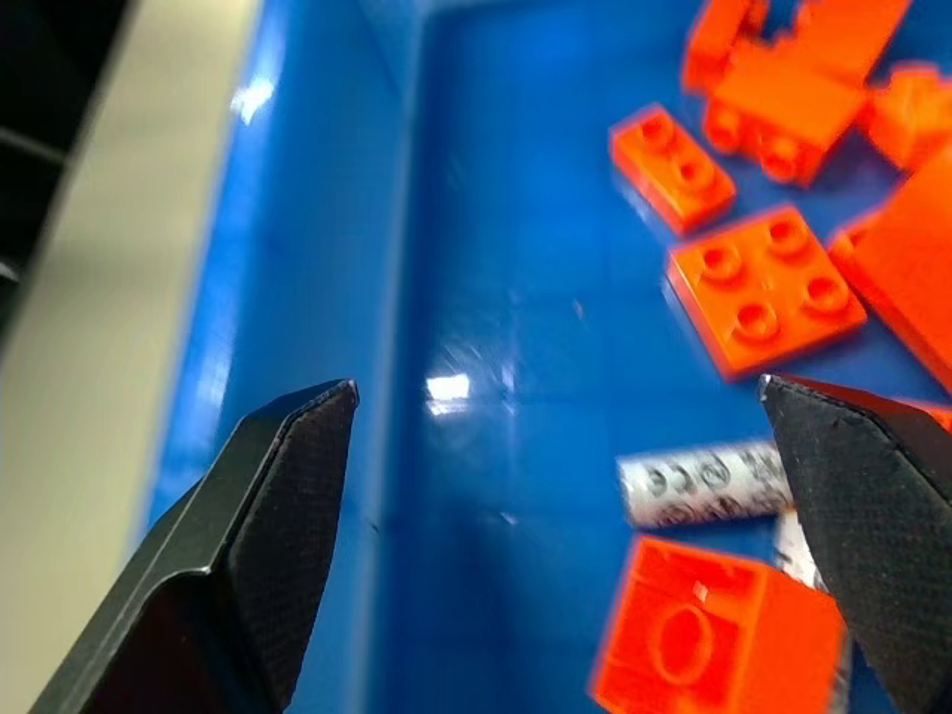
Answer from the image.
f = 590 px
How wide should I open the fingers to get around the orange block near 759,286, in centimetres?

Roughly 3.1 centimetres

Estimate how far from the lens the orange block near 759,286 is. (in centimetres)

Roughly 12.7 centimetres

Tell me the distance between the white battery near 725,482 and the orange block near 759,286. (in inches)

Roughly 1.7 inches

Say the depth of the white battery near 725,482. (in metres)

Roughly 0.112 metres

